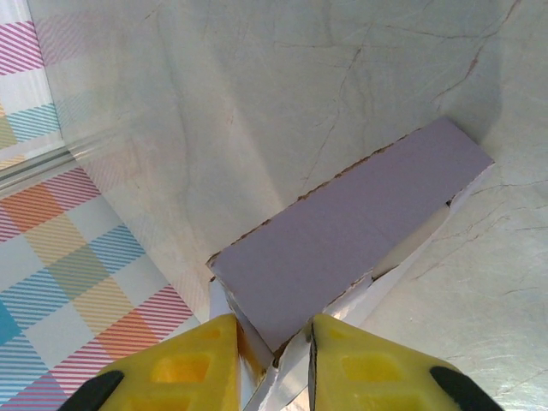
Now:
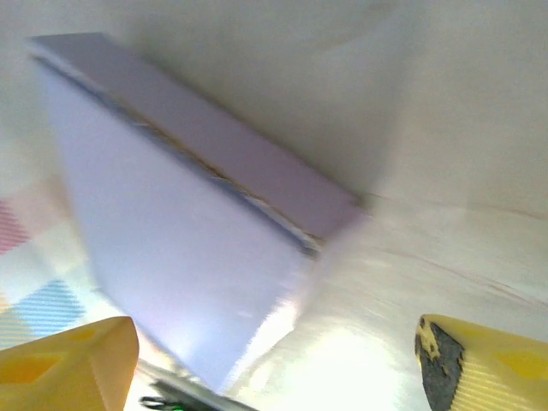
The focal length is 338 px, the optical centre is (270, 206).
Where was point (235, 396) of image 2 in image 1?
out of view
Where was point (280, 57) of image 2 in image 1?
[411, 111]
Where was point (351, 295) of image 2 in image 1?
[514, 280]
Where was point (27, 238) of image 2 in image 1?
[194, 312]
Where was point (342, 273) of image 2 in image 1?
[499, 261]
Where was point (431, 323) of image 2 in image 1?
on the gripper
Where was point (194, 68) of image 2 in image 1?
[346, 135]
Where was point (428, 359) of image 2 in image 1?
on the gripper
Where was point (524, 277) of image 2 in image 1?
out of view
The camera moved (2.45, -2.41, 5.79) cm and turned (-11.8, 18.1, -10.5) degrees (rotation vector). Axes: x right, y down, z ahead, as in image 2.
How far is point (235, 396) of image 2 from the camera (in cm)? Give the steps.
Same point in image 1: out of view, so can't triangulate
Estimated depth ≈ 32.3 cm
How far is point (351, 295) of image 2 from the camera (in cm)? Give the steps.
Same point in image 1: (514, 280)
Lens distortion: small
Without the rotation = (514, 280) rotated by (11.8, -18.1, 10.5) degrees = (366, 231)
Shift in y = 231 − 295 = -64 px
Pixels from centre = 231 − 206 = 25 px
Depth = (focal length × move down − pixels from centre × move ahead) / shift = (338 × (-2.41) − 25 × 5.79) / (-64) = (-814.58 − 144.75) / (-64) = -959.33 / (-64) = 15.0 cm
